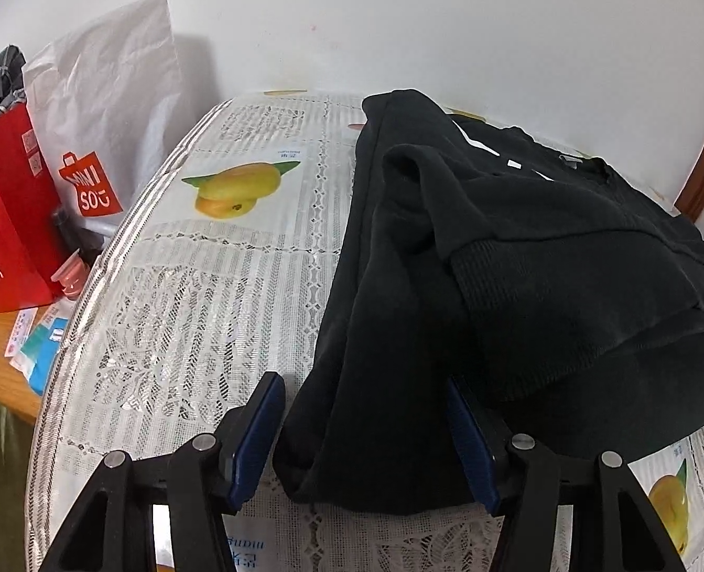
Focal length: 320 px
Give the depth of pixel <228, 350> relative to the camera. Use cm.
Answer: 13.0 centimetres
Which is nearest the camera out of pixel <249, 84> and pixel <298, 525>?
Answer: pixel <298, 525>
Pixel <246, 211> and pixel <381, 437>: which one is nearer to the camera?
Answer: pixel <381, 437>
